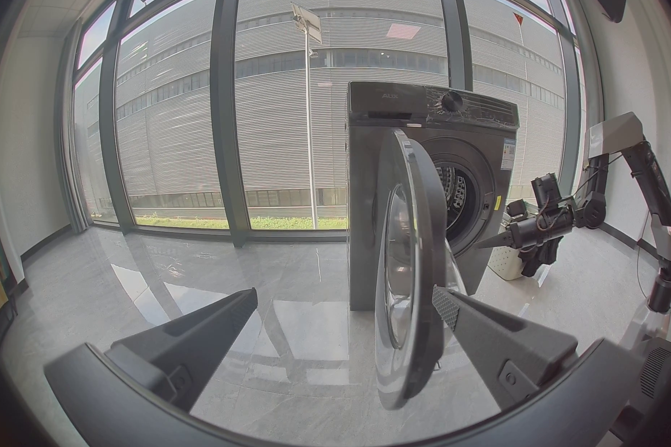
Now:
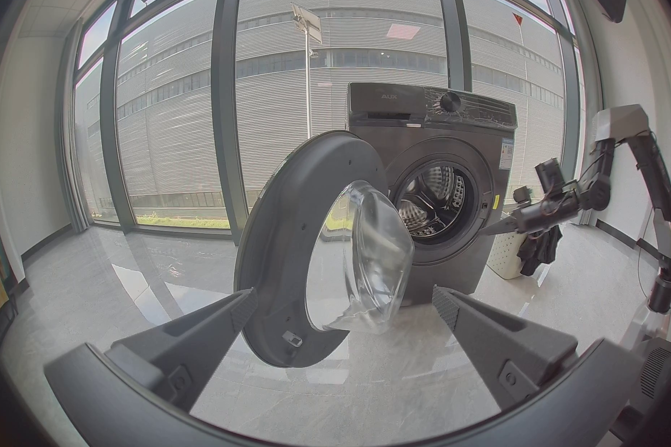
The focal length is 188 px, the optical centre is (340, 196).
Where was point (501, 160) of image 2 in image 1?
[503, 160]
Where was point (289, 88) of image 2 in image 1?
[289, 88]
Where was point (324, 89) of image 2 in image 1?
[325, 89]
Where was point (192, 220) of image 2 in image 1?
[192, 220]
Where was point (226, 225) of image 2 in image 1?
[225, 226]
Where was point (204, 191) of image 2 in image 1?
[204, 191]
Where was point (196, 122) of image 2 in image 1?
[196, 122]
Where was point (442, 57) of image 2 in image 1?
[442, 57]
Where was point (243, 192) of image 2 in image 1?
[242, 192]
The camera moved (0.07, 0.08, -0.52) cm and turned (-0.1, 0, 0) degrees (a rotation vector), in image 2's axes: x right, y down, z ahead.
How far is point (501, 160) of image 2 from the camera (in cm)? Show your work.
Same point in image 1: (503, 160)
Lens distortion: too large to triangulate
Depth ≈ 50.4 cm
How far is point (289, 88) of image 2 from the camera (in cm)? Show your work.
Same point in image 1: (289, 88)
Lens distortion: too large to triangulate
Depth ≈ 101.2 cm
